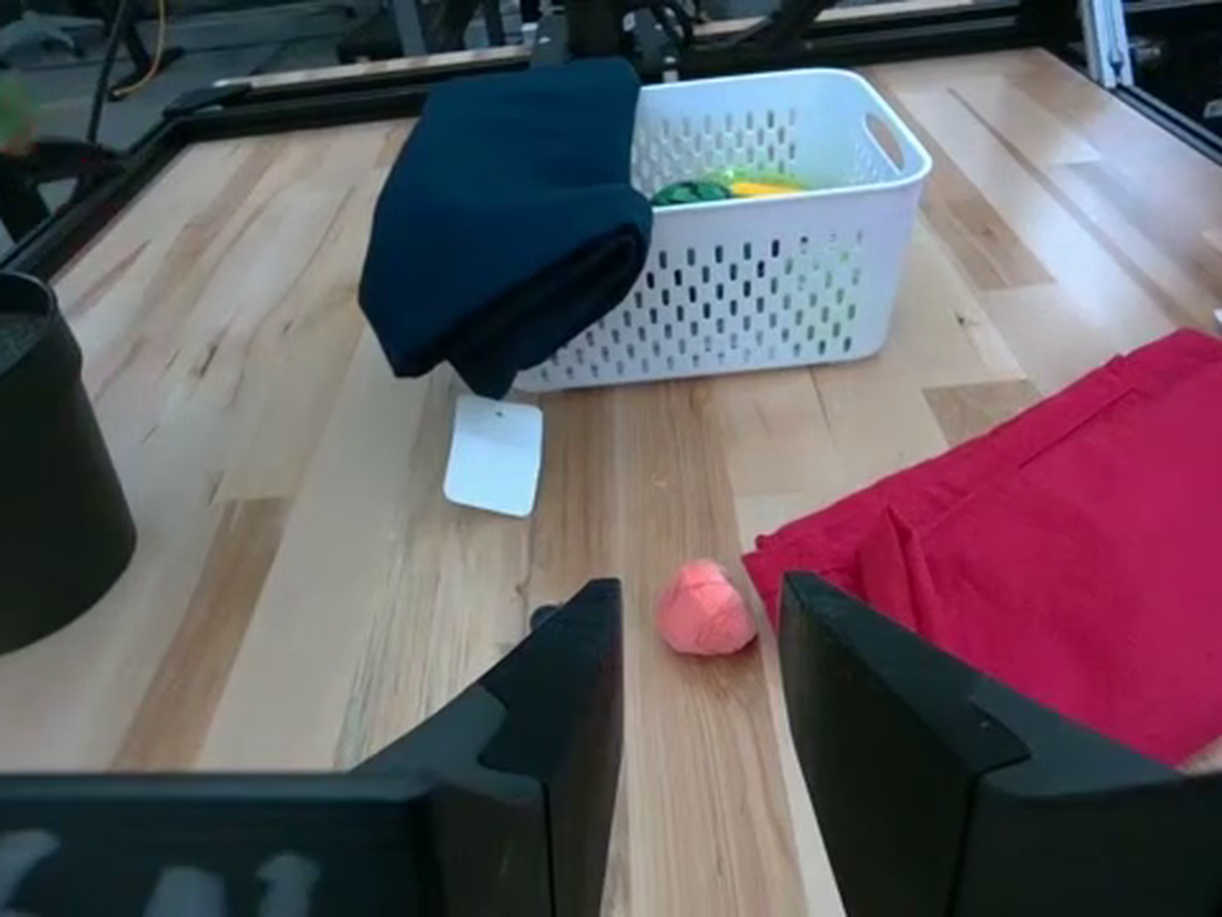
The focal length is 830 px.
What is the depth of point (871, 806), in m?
0.076
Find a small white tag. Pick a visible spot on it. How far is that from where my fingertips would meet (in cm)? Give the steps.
Where the fingertips would meet: at (695, 611), depth ≈ 11.0 cm
Small white tag: at (490, 459), depth ≈ 32.3 cm
Ahead = object depth - fingertip depth = 32.3 - 11.0 = 21.3 cm
Right of the fingertips ≈ -6.0 cm
Down from the fingertips ≈ -2.2 cm
Straight-line distance = √(ahead² + right² + down²) = √(21.3² + (-6.0)² + (-2.2)²) = 22.2 cm
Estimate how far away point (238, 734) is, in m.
0.258
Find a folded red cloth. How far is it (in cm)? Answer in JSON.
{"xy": [1095, 546], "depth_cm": 26.7}
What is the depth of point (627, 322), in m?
0.346
